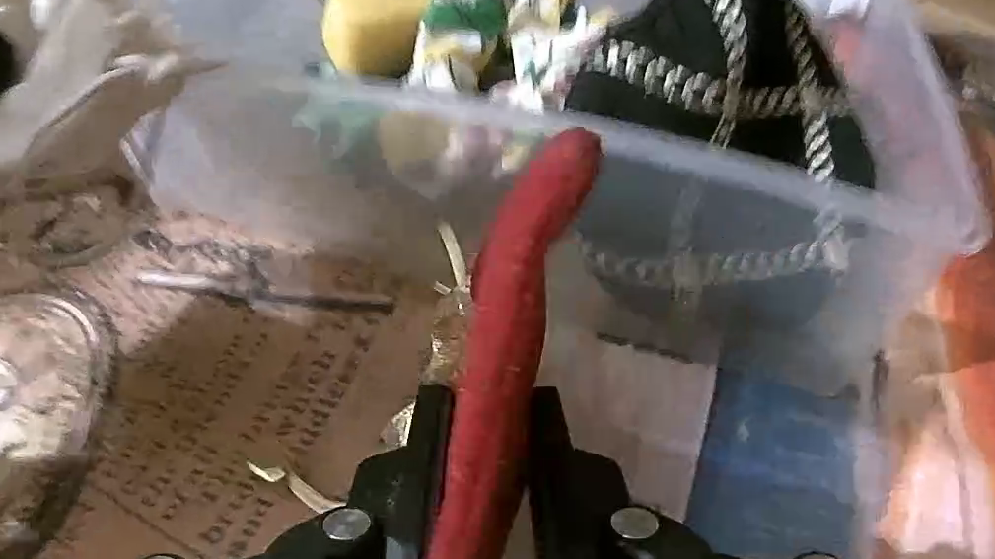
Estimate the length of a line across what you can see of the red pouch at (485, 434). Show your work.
True span ~ 1.2 cm
Opposite edges: (447, 425), (528, 444)
Span in the image = sqrt((528 - 447)**2 + (444 - 425)**2) = 83 px
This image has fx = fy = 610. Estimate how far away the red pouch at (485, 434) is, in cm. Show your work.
Distance from the camera = focal length * true span / span in the image = 610 * 1.2 / 83 = 8.8 cm
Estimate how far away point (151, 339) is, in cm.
18.1
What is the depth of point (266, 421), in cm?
15.7
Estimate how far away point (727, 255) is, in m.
0.125
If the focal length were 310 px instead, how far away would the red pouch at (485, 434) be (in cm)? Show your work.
Distance from the camera = focal length * true span / span in the image = 310 * 1.2 / 83 = 4.5 cm
